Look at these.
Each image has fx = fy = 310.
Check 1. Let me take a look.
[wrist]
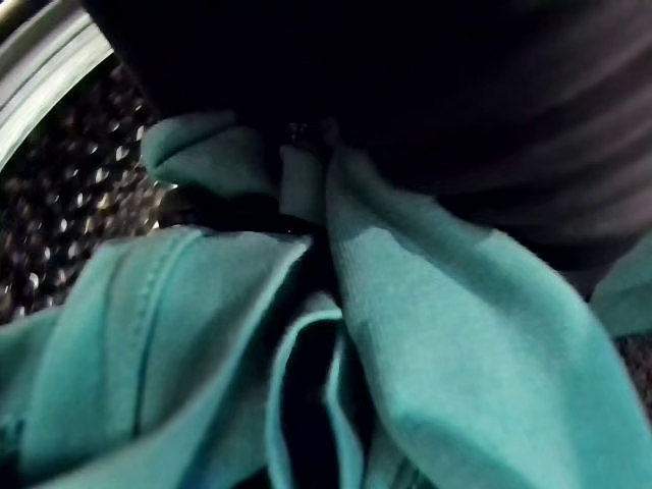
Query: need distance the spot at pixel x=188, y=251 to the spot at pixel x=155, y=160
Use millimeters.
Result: 28
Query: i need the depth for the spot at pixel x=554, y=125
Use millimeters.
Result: 44
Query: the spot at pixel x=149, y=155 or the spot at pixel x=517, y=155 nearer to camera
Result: spot at pixel x=517, y=155
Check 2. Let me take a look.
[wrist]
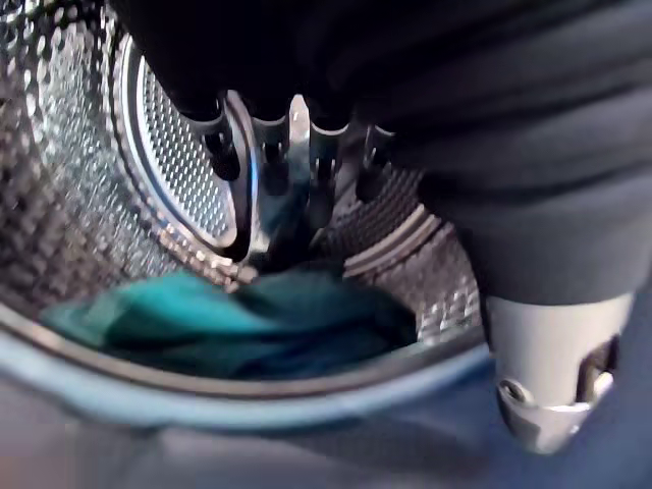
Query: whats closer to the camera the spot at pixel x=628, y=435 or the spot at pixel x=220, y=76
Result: spot at pixel x=220, y=76
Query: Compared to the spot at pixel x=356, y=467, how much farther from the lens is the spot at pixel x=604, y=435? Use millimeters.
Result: 38
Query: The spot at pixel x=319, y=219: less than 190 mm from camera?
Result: No.
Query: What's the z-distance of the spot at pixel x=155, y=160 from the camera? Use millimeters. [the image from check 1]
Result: 74
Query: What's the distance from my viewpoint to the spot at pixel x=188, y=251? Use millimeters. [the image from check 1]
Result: 62
